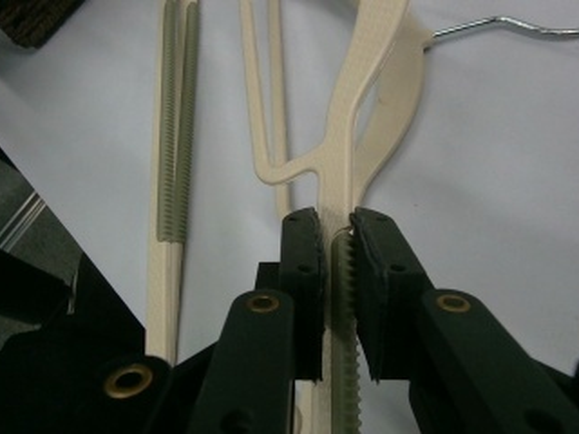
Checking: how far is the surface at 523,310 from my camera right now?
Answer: I'd estimate 124 millimeters.
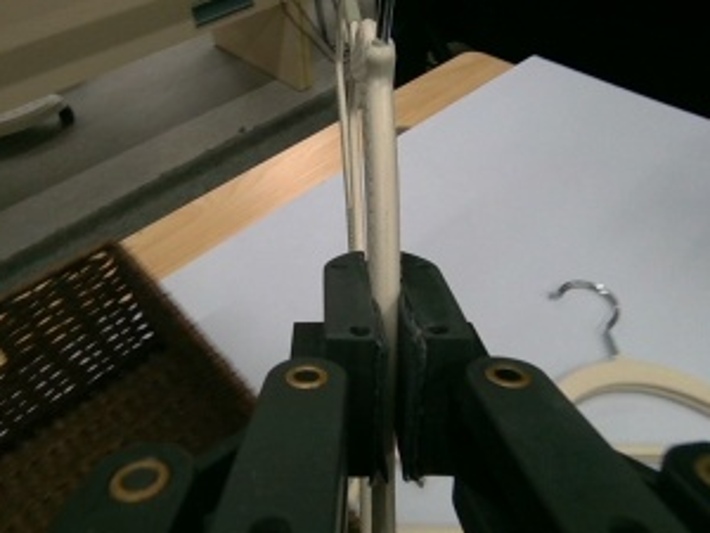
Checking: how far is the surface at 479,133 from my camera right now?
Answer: I'd estimate 603 millimeters.
